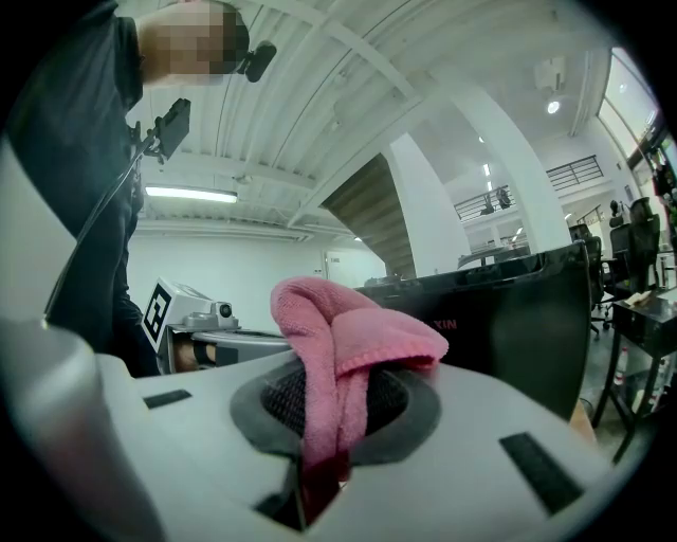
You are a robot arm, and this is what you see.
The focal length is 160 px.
**What's the range from the camera to pixel 235,326? I need it in meters. Just the number.**
0.20

**How do pixel 220,276 and pixel 306,182 compare, which is closer to the camera?**
pixel 306,182

**Camera-to-pixel 336,205 range? I need it in meters. Just the number.**
2.61

